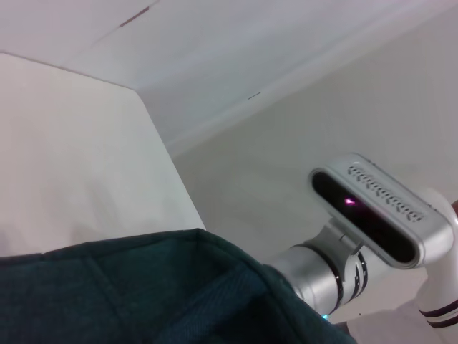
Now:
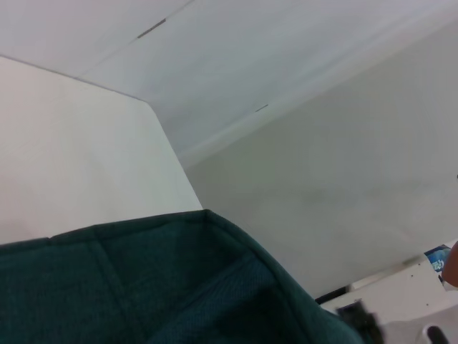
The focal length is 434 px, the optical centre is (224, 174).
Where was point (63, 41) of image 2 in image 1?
[42, 29]
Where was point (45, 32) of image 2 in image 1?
[22, 21]
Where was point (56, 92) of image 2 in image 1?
[36, 81]
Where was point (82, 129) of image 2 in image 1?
[64, 119]
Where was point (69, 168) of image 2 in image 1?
[48, 160]
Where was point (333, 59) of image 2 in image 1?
[326, 46]
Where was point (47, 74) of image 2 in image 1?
[27, 63]
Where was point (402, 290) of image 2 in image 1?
[392, 277]
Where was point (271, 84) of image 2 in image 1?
[263, 71]
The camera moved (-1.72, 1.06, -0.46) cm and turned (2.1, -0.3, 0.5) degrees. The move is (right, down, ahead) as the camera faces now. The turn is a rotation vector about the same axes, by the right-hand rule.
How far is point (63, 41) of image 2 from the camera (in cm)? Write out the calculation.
Same point in image 1: (42, 29)
Lens distortion: small
Without the rotation = (42, 29) rotated by (-2.1, 0.3, -0.5) degrees = (46, 48)
Shift in x = 46 − 63 = -17 px
Pixels from centre = 46 − 224 = -178 px
Depth = (focal length × move right − pixels from centre × move ahead) / shift = (434 × (-1.72) − (-178) × (-0.46)) / (-17) = (-746.48 − 81.88) / (-17) = -828.36 / (-17) = 48.7 cm
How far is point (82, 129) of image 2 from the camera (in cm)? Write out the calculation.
Same point in image 1: (64, 119)
Lens distortion: small
Without the rotation = (64, 119) rotated by (-2.1, 0.3, -0.5) degrees = (67, 137)
Shift in x = 67 − 82 = -15 px
Pixels from centre = 67 − 224 = -157 px
Depth = (focal length × move right − pixels from centre × move ahead) / shift = (434 × (-1.72) − (-157) × (-0.46)) / (-15) = (-746.48 − 72.22) / (-15) = -818.7 / (-15) = 54.6 cm
